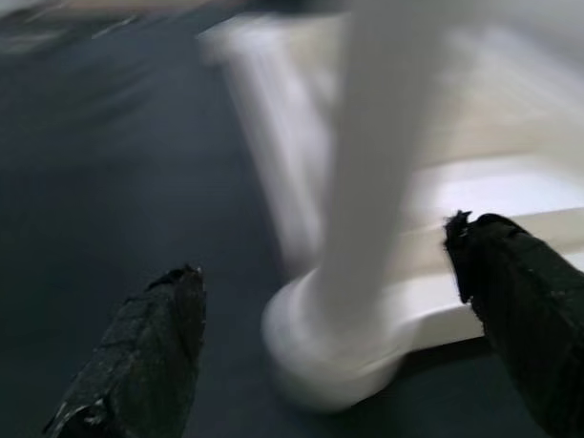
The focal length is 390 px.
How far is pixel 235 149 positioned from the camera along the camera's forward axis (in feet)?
0.962

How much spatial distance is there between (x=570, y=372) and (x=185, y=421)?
0.073 metres

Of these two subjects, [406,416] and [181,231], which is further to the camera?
[181,231]

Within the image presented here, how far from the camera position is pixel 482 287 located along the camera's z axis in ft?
0.289

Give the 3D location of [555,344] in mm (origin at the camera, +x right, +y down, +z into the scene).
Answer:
(44, 21, 65)

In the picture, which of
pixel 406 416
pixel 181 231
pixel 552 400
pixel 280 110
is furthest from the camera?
pixel 280 110

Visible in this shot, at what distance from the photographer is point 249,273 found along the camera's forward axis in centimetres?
20.6

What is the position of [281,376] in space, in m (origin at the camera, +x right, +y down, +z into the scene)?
(-0.005, 0.066, 0.162)

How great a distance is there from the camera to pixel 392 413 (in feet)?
0.511

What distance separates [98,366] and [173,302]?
0.83 inches

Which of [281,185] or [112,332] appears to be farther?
[281,185]

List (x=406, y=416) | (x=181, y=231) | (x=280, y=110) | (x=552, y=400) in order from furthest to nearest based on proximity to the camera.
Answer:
(x=280, y=110)
(x=181, y=231)
(x=406, y=416)
(x=552, y=400)

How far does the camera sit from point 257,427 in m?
0.147

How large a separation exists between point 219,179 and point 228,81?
0.153m

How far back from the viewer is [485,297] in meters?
0.087

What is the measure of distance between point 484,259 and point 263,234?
155mm

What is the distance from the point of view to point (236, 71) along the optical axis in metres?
0.393

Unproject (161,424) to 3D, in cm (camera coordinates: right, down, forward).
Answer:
(-2.4, 3.8, 7.1)

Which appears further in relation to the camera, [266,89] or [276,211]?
[266,89]

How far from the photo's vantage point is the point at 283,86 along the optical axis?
1.181 feet

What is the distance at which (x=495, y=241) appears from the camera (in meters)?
0.085

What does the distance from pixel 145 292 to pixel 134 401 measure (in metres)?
0.026
